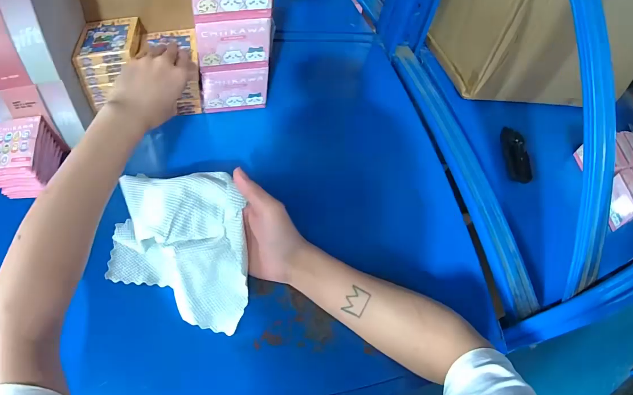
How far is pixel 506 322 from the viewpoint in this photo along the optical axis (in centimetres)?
40.0

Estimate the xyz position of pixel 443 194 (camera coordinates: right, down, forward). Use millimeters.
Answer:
(187, -1, 492)

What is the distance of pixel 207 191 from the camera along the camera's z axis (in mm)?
366

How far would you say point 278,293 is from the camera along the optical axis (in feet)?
1.250

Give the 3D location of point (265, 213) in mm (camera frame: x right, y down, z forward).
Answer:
(-51, 16, 349)

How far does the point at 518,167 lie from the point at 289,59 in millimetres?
453

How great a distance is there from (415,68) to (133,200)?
0.553 m

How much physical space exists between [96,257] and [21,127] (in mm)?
198

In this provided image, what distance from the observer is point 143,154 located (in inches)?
17.72

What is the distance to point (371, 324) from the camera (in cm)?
34.2

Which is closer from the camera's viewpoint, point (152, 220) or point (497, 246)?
point (152, 220)

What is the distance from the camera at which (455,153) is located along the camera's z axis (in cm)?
53.7

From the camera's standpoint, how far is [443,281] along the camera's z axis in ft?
1.367

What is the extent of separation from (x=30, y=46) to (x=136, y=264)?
0.903ft

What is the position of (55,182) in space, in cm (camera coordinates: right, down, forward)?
(-20.0, -0.7, 21.6)

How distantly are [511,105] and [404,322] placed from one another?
1.706 ft

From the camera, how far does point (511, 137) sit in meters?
0.568

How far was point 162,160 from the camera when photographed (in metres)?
0.448

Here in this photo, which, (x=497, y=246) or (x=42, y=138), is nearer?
(x=42, y=138)

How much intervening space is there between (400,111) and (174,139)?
366 mm
